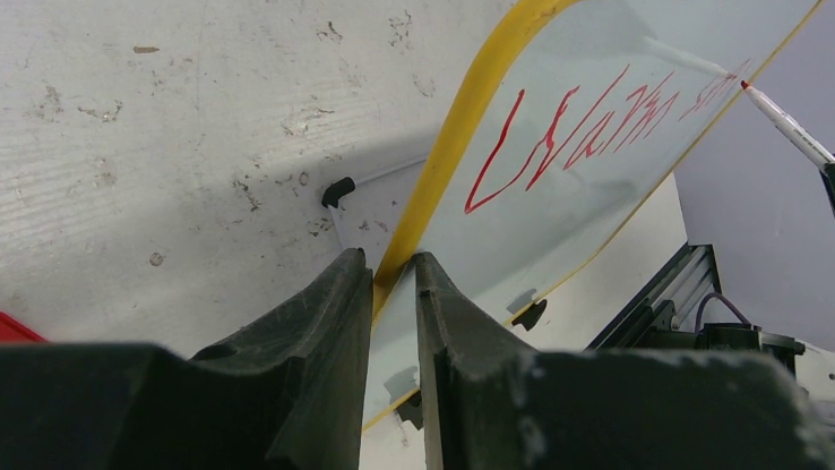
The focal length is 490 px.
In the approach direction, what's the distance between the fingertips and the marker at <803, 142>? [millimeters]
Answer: 151 millimeters
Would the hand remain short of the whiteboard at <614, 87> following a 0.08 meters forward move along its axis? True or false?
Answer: False
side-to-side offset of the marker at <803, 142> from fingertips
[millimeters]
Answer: 260 millimeters to the right
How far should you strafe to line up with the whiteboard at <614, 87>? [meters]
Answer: 0.076 meters to the right
